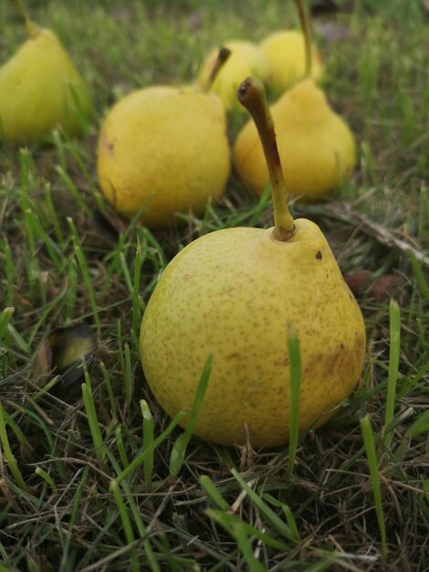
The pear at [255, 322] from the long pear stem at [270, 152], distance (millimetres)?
52 mm
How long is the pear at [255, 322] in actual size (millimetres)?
115 mm
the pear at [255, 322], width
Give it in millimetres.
69 mm
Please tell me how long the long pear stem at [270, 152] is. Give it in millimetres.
50 mm
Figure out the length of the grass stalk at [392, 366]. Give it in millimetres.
44 mm
